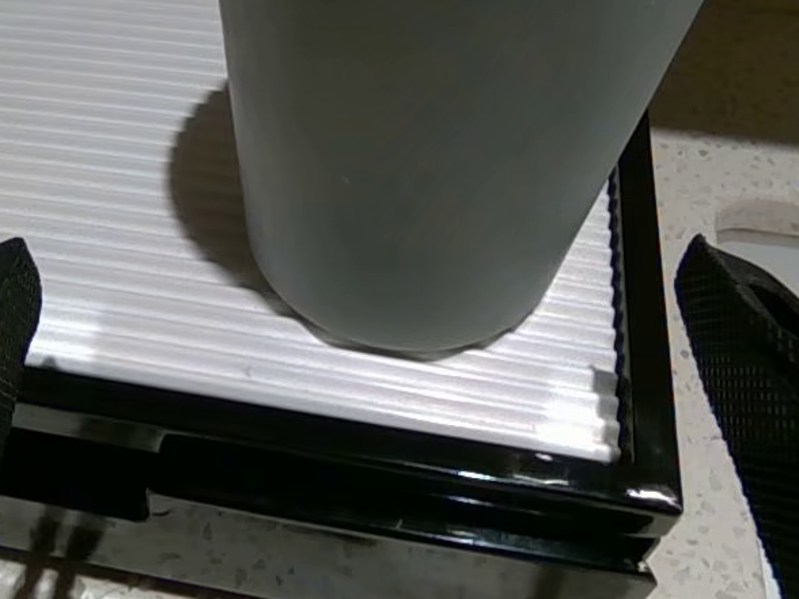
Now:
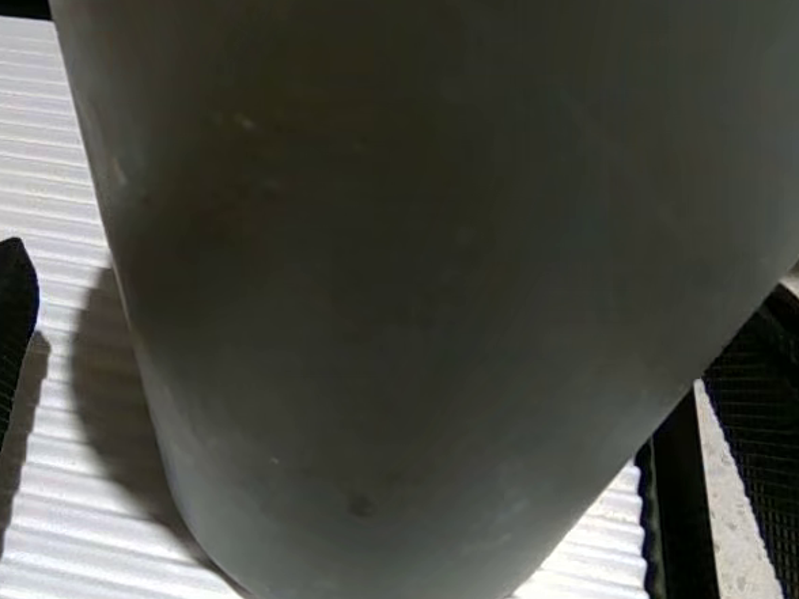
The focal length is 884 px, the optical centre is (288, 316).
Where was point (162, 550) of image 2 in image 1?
[252, 307]
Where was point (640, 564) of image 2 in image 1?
[609, 312]
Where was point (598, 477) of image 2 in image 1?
[571, 222]
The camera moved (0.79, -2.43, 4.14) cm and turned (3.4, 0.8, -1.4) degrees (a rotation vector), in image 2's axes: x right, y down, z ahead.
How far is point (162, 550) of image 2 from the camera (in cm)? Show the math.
In image 1: (252, 307)
Lens distortion: small
With the camera's turn undone = (252, 307) rotated by (-3.4, -0.8, 1.4) degrees = (239, 358)
Disparity in y = 358 - 550 = -192 px
Pixels from centre = 358 - 316 = 42 px
Depth = (focal length · move down - pixels from centre · move ahead) / disparity = (884 · (-2.43) - 42 · 4.14) / (-192) = (-2148.12 - 173.88) / (-192) = -2322 / (-192) = 12.1 cm
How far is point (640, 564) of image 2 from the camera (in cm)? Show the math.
In image 1: (609, 312)
Lens distortion: small
With the camera's turn undone = (609, 312) rotated by (-3.4, -0.8, 1.4) degrees = (595, 372)
Disparity in y = 372 - 564 = -192 px
Pixels from centre = 372 - 316 = 56 px
Depth = (focal length · move down - pixels from centre · move ahead) / disparity = (884 · (-2.43) - 56 · 4.14) / (-192) = (-2148.12 - 231.84) / (-192) = -2379.96 / (-192) = 12.4 cm
